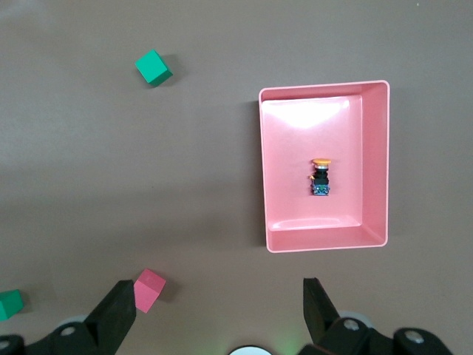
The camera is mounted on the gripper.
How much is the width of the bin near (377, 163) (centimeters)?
Around 25.6cm
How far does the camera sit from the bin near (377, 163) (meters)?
Around 0.586m
